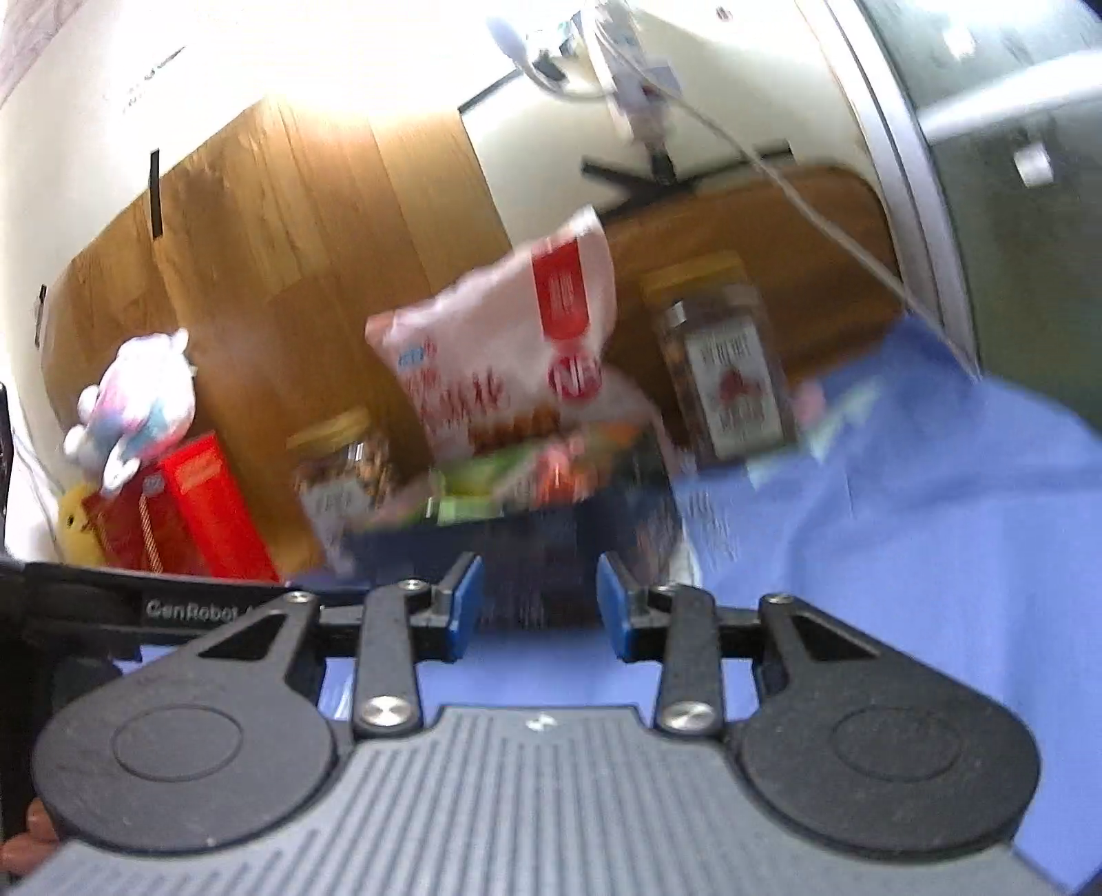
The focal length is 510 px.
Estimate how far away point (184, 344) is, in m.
0.480
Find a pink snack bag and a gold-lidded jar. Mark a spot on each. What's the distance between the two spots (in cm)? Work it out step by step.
Pink snack bag: at (495, 362), depth ≈ 41.9 cm
Gold-lidded jar: at (721, 355), depth ≈ 36.8 cm
Offset in the image plane ≈ 17.5 cm
Depth offset = 41.9 - 36.8 = 5.1 cm
Total distance = sqrt(offset in the image plane^2 + depth offset^2) = sqrt(17.5^2 + 5.1^2) = 18.2 cm
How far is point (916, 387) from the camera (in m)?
0.335
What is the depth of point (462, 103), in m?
0.430
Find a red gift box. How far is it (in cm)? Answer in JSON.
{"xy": [178, 517], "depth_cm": 42.6}
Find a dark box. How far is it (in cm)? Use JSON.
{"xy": [541, 558], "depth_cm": 26.3}
